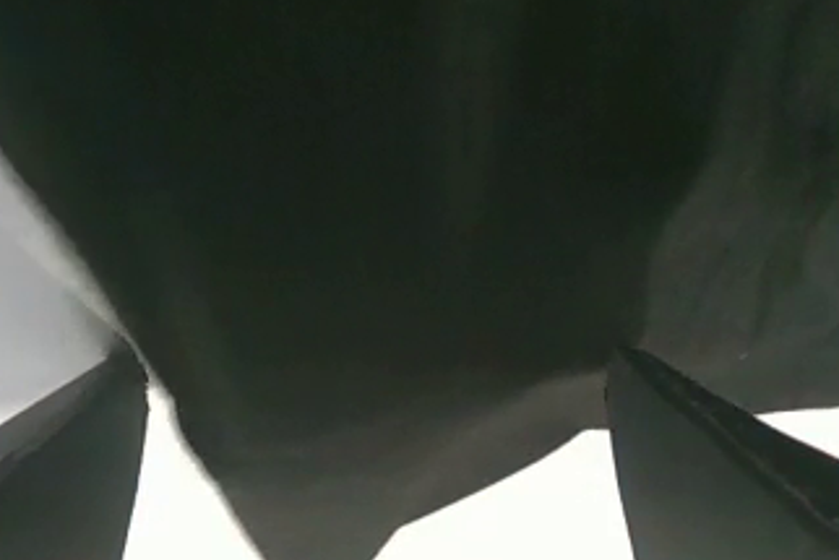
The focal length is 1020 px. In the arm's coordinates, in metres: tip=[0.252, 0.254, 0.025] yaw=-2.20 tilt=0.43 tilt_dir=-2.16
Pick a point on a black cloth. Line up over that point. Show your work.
Black cloth: at (462, 9)
Spot straight below the gripper: (371, 378)
Gap right in the picture ≈ 0.012 m
Gap up in the picture ≈ 0.062 m
Picture right, in the arm's axes = (cos(yaw), sin(yaw)) = (cos(-2.20), sin(-2.20)) = (-0.589, -0.808)
Picture up, in the arm's axes = (-sin(yaw), cos(yaw)) = (0.808, -0.589)
Move = gap right × picture right + gap up × picture up = 0.012 × (-0.589, -0.808) + 0.062 × (0.808, -0.589) = (0.043, -0.046) m
Goal = tip + move = (0.252, 0.254) + (0.043, -0.046) = (0.295, 0.208) m
Distance to move = √(0.043² + (-0.046)²) = 0.063 m
Lined up to begin with (within 0.02 m)? 0.063 ≥ 0.02, so no
